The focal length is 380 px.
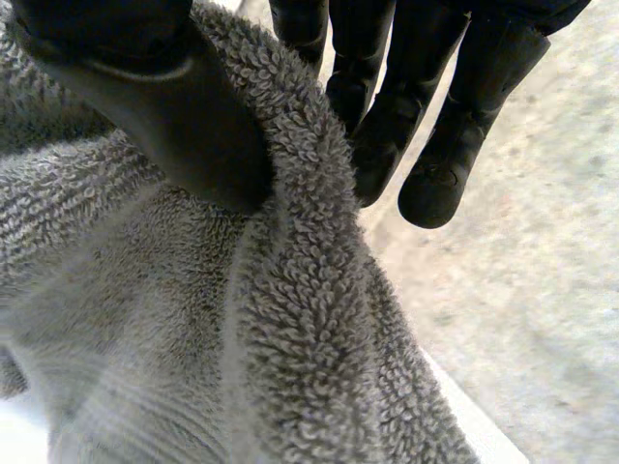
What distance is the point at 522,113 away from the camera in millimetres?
576

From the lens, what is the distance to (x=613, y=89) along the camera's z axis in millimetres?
514

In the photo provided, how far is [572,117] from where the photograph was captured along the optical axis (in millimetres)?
541

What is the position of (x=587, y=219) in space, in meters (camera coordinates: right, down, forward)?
(0.401, -0.013, 0.538)

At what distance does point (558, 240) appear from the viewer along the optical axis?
22.03 inches

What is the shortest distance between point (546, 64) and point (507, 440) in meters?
0.589

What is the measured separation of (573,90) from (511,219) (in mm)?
201

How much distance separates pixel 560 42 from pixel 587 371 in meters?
0.479

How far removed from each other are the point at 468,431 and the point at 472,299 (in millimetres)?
205

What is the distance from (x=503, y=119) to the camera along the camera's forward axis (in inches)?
23.27

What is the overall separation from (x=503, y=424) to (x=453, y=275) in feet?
0.835

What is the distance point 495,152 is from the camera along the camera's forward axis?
0.600 metres

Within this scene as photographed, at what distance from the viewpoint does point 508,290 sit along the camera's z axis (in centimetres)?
60.2

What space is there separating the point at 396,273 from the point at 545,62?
1.335 ft

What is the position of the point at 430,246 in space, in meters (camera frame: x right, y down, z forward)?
(0.219, 0.032, 0.668)

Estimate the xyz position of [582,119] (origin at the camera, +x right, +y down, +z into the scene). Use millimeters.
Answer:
(392, -155, 535)

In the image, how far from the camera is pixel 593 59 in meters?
0.524

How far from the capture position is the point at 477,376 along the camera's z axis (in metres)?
0.636

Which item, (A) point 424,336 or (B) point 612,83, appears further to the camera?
(A) point 424,336
